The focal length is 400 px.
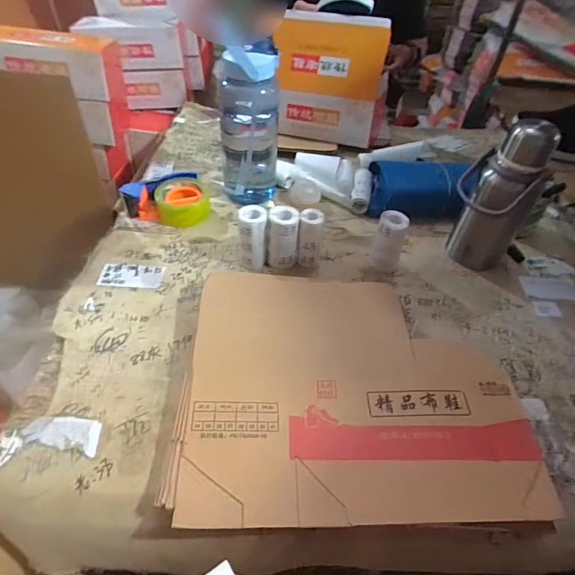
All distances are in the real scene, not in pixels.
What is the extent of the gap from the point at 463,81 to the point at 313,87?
1702 mm

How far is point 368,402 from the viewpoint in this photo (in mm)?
503

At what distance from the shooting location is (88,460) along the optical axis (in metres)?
0.46

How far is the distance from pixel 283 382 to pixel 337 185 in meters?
0.49

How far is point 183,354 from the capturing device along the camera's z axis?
563 millimetres

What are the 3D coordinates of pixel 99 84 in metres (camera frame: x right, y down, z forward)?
(-0.463, -0.498, 0.979)

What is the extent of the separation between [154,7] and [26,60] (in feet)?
1.64

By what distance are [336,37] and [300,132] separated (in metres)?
0.23

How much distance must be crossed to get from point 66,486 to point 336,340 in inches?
14.87

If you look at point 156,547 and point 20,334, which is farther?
point 20,334

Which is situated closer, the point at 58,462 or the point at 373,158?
the point at 58,462

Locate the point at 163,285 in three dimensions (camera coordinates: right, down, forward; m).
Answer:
(-0.206, -0.003, 0.658)

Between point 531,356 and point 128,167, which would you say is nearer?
point 531,356

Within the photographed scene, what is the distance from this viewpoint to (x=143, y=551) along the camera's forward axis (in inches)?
17.31

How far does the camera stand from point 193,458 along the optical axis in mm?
439

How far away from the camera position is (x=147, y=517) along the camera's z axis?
1.433 feet

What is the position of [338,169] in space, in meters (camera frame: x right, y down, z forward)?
(0.113, -0.262, 0.887)

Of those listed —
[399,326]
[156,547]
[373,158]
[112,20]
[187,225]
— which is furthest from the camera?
[112,20]

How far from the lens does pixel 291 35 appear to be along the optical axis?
0.96 metres

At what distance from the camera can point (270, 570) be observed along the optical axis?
44.2cm

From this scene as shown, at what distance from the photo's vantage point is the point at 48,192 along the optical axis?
0.85 m

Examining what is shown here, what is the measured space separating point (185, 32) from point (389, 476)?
145.5cm

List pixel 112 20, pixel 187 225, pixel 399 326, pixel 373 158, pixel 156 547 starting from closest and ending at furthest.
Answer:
pixel 156 547 → pixel 399 326 → pixel 187 225 → pixel 373 158 → pixel 112 20
